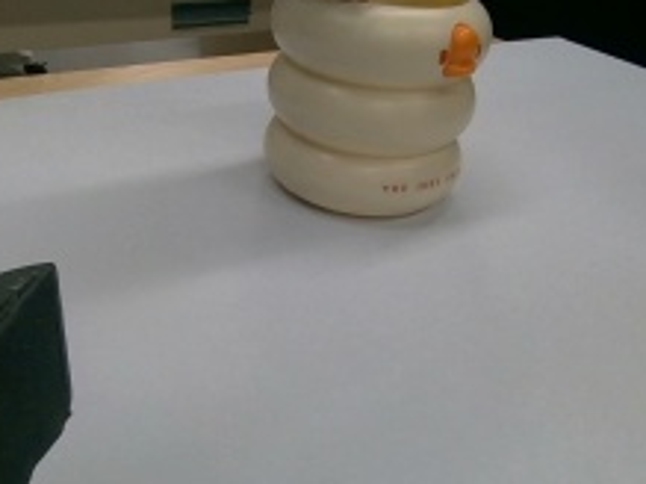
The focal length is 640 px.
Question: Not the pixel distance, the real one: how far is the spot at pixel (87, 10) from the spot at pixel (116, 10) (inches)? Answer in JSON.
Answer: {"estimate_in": 2.6}

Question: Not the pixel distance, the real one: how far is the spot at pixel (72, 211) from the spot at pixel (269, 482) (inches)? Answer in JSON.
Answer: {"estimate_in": 6.8}

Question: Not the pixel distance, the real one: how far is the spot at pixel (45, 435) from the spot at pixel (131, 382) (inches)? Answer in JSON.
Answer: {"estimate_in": 5.2}

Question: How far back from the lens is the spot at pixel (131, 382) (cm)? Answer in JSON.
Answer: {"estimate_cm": 20.8}

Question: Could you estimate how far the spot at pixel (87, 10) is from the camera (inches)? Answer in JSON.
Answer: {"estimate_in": 55.0}

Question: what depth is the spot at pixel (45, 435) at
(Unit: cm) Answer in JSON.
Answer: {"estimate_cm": 8.1}

